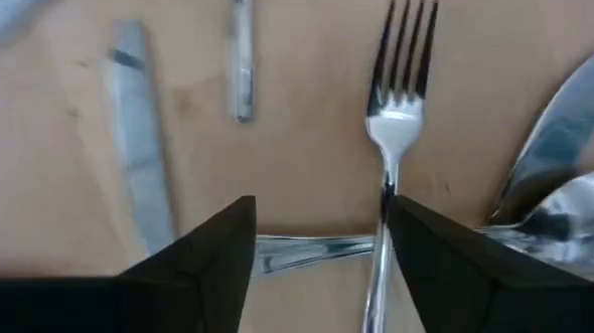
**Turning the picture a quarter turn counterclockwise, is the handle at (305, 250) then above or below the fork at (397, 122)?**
below

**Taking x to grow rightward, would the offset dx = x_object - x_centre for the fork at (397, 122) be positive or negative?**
positive

